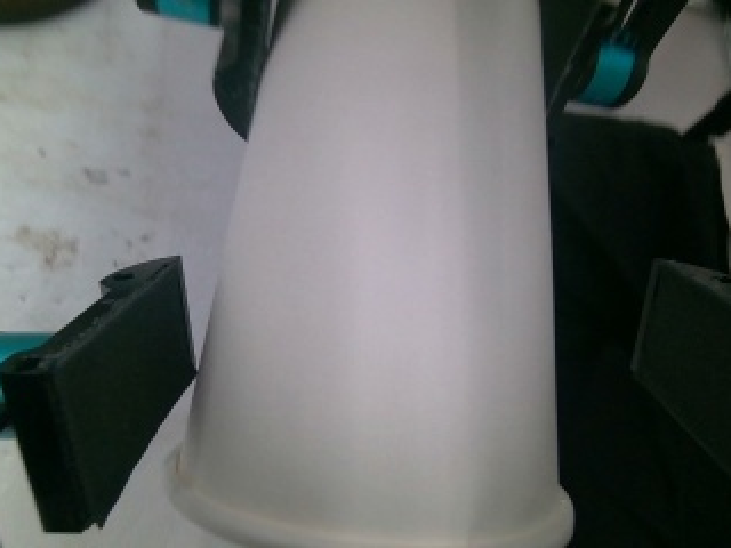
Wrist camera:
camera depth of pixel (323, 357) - 2.5 in
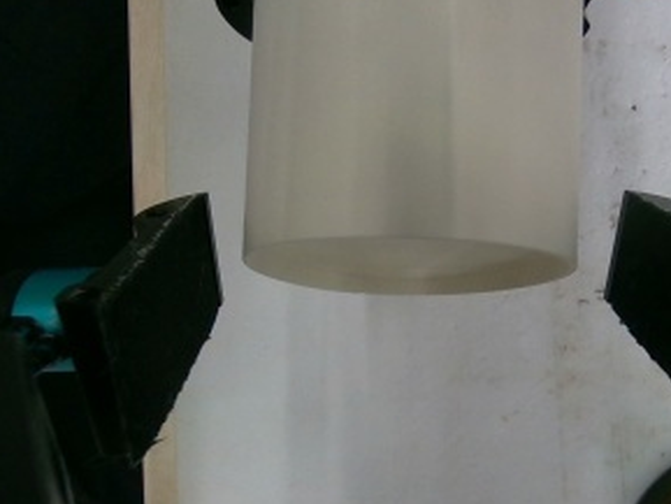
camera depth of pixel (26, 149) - 13.3 in
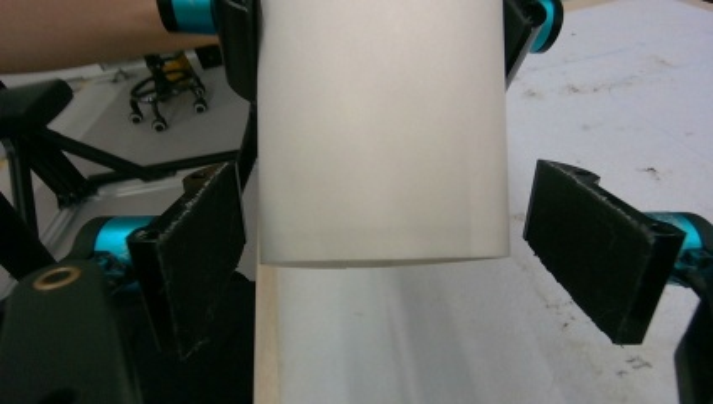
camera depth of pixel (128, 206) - 57.7 in
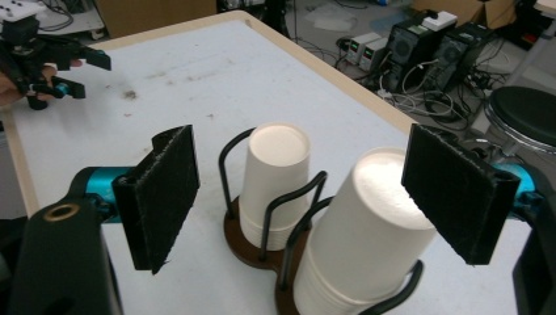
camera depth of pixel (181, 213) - 3.7 in
